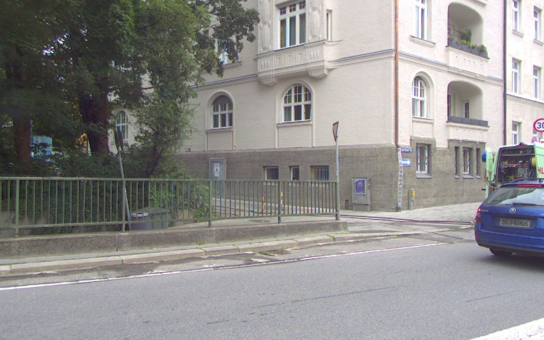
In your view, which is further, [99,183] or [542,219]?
[99,183]

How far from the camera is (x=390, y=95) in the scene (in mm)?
17984

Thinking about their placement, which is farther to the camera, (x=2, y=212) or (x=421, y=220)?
(x=421, y=220)

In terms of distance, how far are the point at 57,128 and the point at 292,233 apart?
9.09 metres

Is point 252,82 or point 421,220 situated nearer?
point 421,220

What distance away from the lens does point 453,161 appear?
2132cm

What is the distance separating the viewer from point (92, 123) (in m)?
13.1

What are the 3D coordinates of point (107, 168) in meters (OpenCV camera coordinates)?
(-5.68, -0.06, 13.34)

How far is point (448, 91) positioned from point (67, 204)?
2065 centimetres

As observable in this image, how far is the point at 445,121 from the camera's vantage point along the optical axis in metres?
20.5

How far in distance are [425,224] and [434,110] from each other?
9.09 m

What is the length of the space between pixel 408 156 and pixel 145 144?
11.6 meters

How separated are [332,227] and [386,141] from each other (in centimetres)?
871

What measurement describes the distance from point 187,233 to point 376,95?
12.7 meters

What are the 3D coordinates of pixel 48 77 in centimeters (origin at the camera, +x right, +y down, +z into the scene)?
(-681, -273, 1156)

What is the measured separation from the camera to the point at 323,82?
64.1 feet

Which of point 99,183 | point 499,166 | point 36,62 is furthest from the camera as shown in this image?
point 499,166

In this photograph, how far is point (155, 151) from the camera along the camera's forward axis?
1411 cm

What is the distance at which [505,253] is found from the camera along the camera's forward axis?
7781 millimetres

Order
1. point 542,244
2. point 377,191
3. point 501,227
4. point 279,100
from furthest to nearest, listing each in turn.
point 279,100 → point 377,191 → point 501,227 → point 542,244

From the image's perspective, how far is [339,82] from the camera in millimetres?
19144

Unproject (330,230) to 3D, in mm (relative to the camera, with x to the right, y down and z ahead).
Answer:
(1398, 1417, 10051)

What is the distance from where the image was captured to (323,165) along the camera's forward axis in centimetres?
1965
